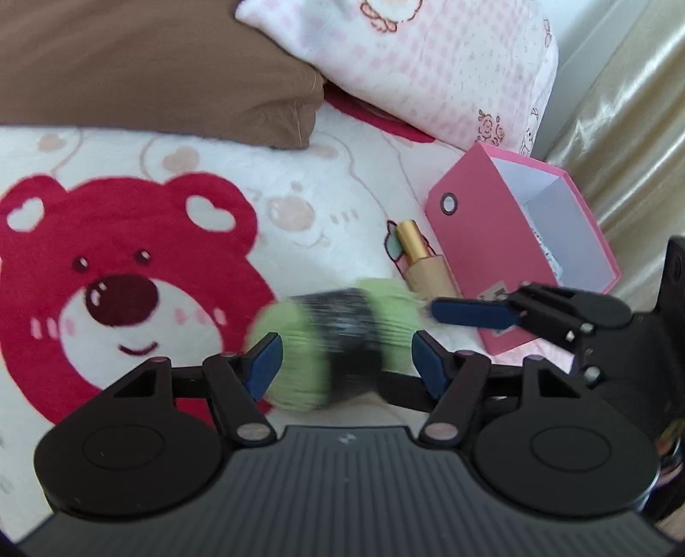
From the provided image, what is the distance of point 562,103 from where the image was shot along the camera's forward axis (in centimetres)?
76.6

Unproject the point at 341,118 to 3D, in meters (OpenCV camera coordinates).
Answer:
(-0.005, -0.184, 0.375)

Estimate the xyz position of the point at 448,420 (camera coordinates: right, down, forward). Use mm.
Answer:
(23, 34, 62)

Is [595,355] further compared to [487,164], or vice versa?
[487,164]

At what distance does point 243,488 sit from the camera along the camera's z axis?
0.140 ft

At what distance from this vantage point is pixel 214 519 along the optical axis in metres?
0.036

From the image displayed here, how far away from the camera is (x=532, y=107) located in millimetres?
513

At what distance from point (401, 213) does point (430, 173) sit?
105 mm

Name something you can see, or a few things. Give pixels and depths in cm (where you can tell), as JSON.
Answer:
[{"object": "big red bear", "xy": [106, 275], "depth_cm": 17.7}, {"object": "gold perfume bottle", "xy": [421, 261], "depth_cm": 29.7}, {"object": "dark paper band", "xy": [338, 338]}, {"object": "open pink cardboard box", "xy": [479, 232], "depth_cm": 30.6}]

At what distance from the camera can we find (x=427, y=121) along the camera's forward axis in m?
0.416

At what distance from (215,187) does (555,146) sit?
83.4cm

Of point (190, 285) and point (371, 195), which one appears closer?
point (190, 285)

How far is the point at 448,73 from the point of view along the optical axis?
369mm

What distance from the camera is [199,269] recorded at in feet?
0.710

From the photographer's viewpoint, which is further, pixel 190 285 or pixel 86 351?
pixel 190 285

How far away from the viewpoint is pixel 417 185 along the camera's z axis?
38.1 cm

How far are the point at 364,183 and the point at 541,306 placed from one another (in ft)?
0.749

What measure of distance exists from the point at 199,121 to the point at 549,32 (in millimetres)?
682
